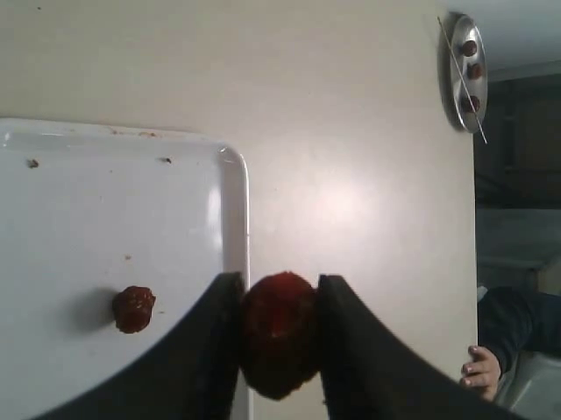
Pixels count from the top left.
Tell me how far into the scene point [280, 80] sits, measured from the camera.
388mm
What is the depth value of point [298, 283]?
112mm
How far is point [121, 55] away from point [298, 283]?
218mm
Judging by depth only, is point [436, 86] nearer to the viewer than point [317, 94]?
No
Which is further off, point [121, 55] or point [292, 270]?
Point [292, 270]
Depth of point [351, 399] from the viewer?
79mm
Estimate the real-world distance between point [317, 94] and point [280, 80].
57mm
